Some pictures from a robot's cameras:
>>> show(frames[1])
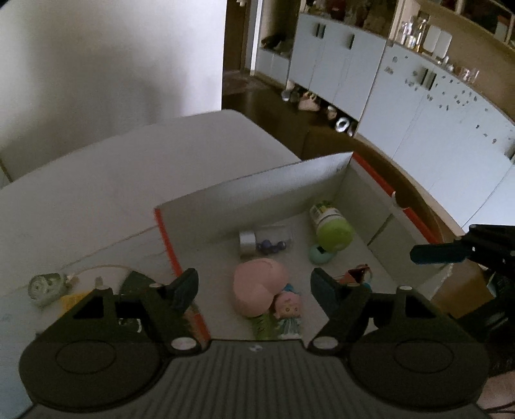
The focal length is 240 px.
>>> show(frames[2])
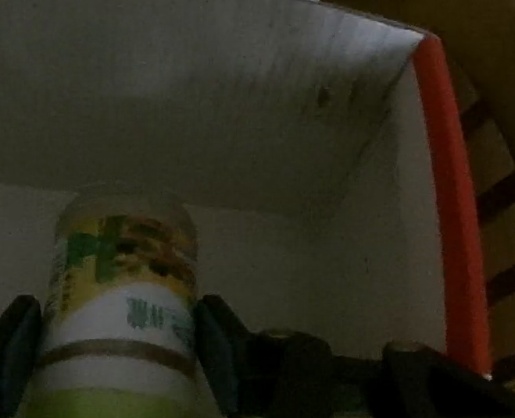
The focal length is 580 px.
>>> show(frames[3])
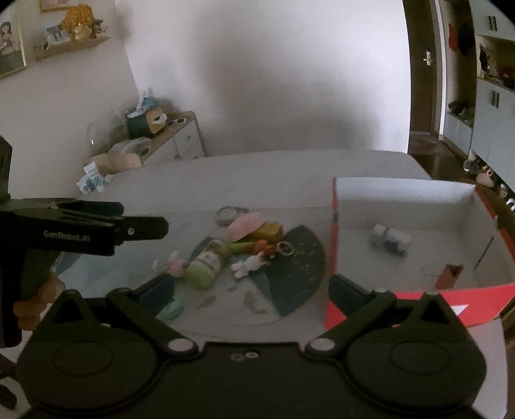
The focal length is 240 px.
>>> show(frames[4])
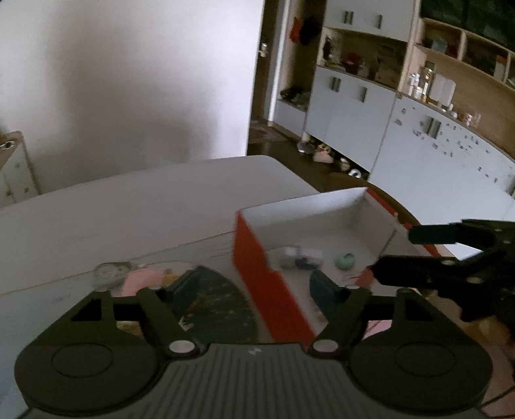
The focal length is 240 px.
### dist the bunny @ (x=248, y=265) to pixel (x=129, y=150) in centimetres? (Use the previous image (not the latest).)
About 73cm

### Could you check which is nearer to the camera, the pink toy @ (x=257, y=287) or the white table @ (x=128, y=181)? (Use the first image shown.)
The pink toy

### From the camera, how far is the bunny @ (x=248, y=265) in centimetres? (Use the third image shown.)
About 36cm

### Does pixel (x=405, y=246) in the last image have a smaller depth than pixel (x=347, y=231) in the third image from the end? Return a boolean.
False

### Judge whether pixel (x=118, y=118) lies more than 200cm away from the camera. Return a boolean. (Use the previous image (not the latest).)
False

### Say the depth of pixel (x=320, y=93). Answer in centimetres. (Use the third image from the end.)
About 16cm

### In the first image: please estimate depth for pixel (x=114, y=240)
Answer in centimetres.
About 30cm

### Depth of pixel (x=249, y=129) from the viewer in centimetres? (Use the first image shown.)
About 47cm

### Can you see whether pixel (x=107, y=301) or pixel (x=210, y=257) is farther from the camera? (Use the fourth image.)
Pixel (x=210, y=257)

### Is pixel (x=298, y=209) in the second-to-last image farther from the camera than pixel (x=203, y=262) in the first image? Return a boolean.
True

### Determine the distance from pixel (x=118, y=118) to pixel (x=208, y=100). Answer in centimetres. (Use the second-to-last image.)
About 47cm

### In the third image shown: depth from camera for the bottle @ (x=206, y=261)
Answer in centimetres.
About 35cm

